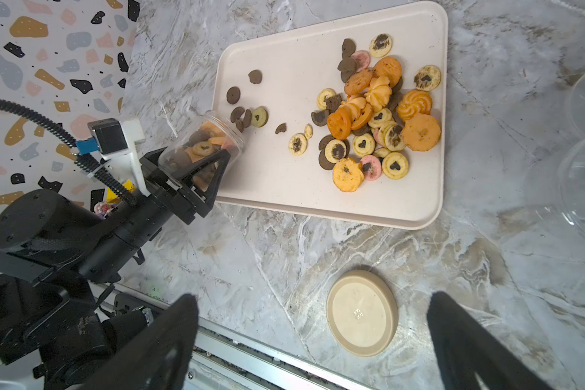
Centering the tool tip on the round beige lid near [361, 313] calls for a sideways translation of 53 mm right.
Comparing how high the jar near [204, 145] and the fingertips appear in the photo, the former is higher.
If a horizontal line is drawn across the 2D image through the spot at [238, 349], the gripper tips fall above it.
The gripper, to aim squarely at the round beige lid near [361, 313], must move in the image down.
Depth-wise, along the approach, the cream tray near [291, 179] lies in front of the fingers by 263 mm.
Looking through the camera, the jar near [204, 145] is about 363 mm away.
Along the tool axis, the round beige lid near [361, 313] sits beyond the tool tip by 124 mm.
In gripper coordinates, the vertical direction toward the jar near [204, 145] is down.
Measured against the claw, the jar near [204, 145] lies left.
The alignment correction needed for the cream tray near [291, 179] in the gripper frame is 37 mm left and 103 mm down.
